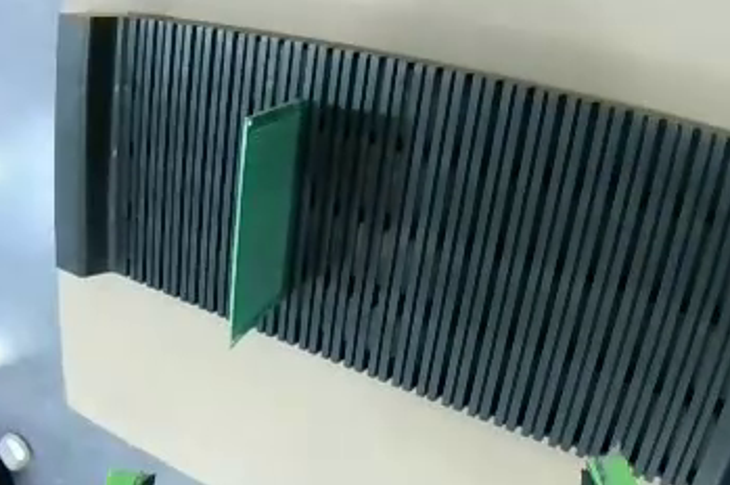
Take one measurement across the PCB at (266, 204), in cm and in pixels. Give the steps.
Real size ~ 12.2 cm
Endpoints: (252, 329), (277, 107)
Size in pixels = sqrt((277 - 252)**2 + (329 - 107)**2) = 223 px
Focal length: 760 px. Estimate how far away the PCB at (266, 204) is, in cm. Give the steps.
Depth = focal length * real size / size in pixels = 760 * 12.2 / 223 = 41.6 cm
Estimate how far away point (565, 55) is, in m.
0.353
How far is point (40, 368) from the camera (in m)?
2.224
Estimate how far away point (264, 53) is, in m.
0.407
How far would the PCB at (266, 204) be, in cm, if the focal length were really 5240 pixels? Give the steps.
Depth = focal length * real size / size in pixels = 5240 * 12.2 / 223 = 286.7 cm
